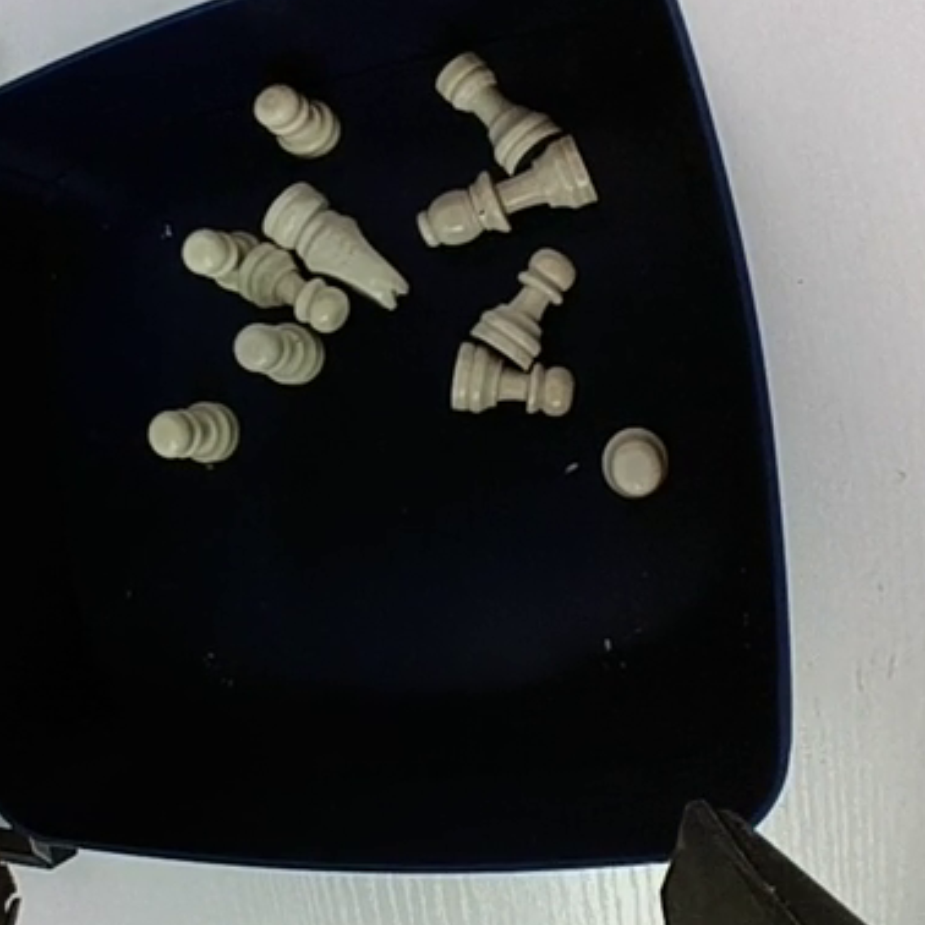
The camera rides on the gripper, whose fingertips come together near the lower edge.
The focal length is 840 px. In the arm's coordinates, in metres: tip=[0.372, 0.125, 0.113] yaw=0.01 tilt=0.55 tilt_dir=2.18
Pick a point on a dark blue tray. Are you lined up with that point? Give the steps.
Dark blue tray: at (390, 639)
Going straight down, the gripper lands at: (489, 655)
Gap right in the picture ≈ -0.025 m
Gap up in the picture ≈ 0.002 m
Picture right, in the arm's axes = (cos(yaw), sin(yaw)) = (cos(0.01), sin(0.01)) = (1.000, 0.010)
Picture up, in the arm's axes = (-sin(yaw), cos(yaw)) = (-0.010, 1.000)
Move = gap right × picture right + gap up × picture up = -0.025 × (1.000, 0.010) + 0.002 × (-0.010, 1.000) = (-0.025, 0.002) m
Target = tip + move = (0.372, 0.125) + (-0.025, 0.002) = (0.347, 0.127) m
Length of the move = √((-0.025)² + 0.002²) = 0.025 m
Lined up (within 0.02 m)? 0.025 ≥ 0.02, so no
